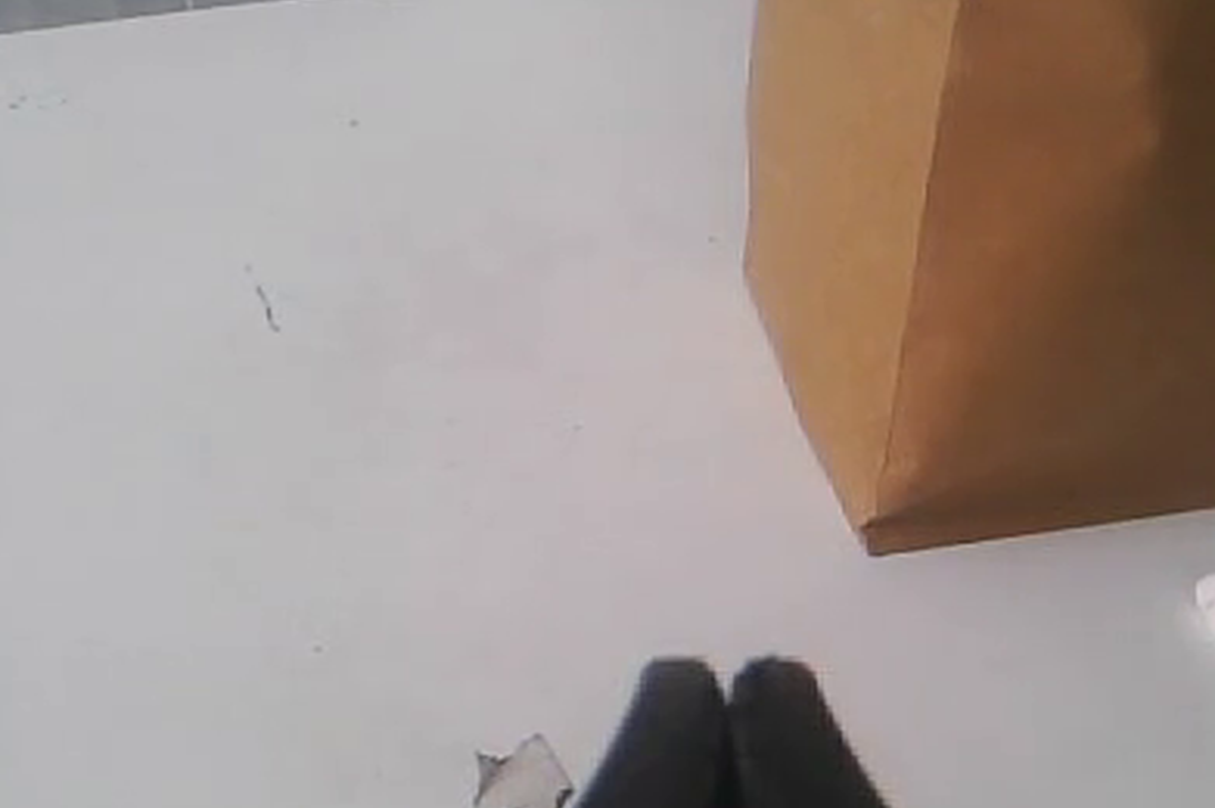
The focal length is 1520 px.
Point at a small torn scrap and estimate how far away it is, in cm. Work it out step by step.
Position in the image: (517, 775)
Opposite edges: (473, 800), (564, 768)
Apparent span = √((564 - 473)² + (800 - 768)²) = 96 px
Physical span ≈ 2.0 cm
Depth = focal length × physical span / apparent span = 1520 × 2.0 / 96 = 31.7 cm
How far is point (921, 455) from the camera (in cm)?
37.6
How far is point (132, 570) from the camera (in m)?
0.388
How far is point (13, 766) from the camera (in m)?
0.335
